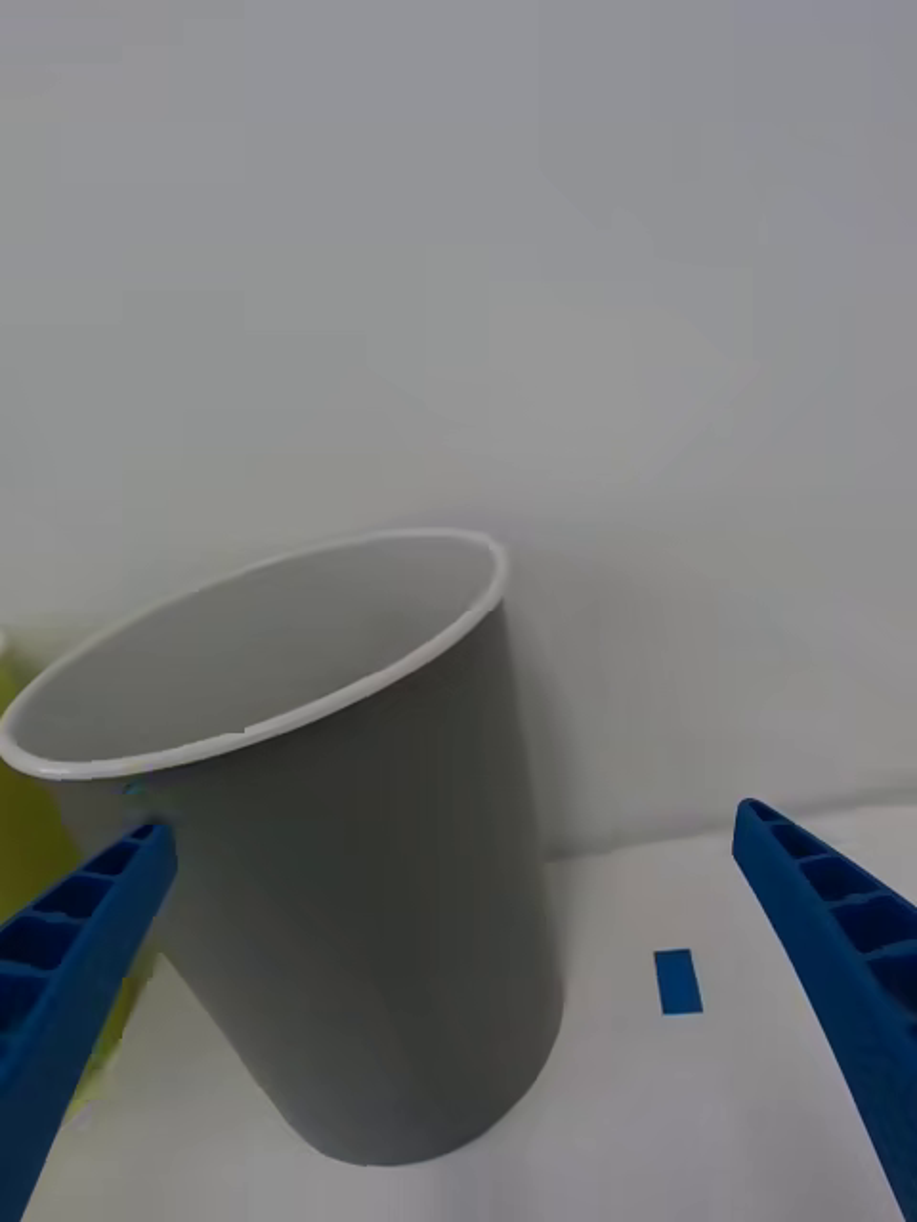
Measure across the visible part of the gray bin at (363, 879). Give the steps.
Real span ≈ 27.2 cm
Opposite edges: (242, 573), (318, 1148)
Span in pixels = √((318 − 242)² + (1148 − 573)²) = 580 px
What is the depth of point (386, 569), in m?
0.386
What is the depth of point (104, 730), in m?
0.330
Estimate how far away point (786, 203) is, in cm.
32.0
